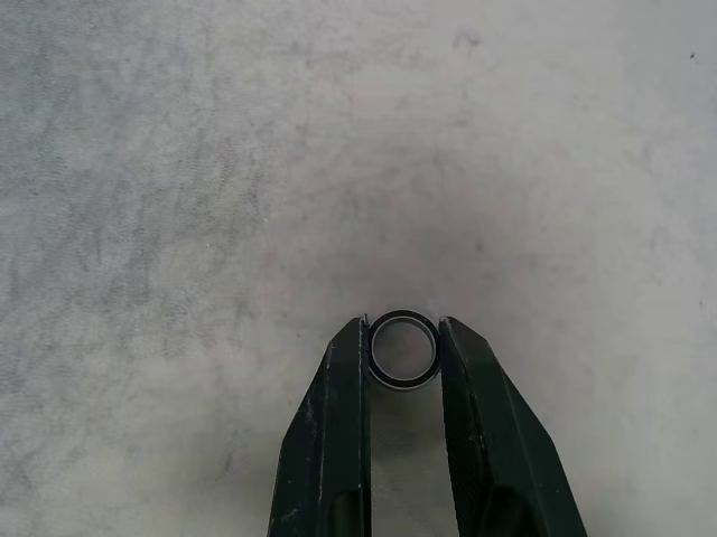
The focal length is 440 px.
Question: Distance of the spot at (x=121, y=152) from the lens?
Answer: Roughly 110 mm.

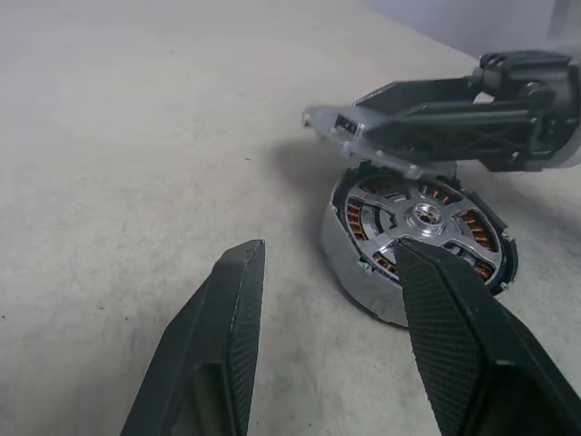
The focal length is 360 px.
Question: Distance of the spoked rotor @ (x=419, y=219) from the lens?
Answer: Roughly 171 mm.

